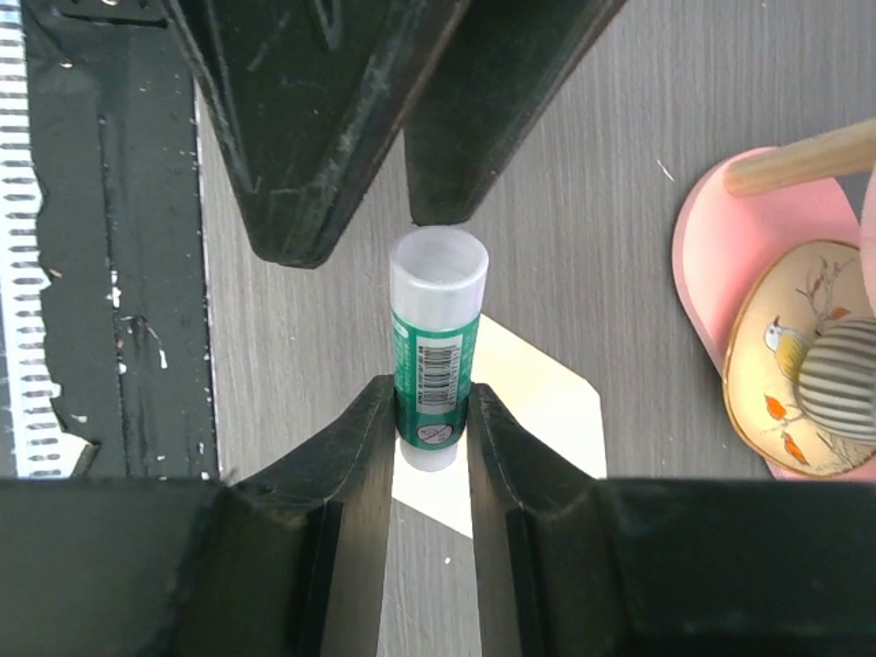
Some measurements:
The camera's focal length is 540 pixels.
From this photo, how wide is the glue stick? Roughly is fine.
2 centimetres.
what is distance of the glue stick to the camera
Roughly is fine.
11 centimetres.
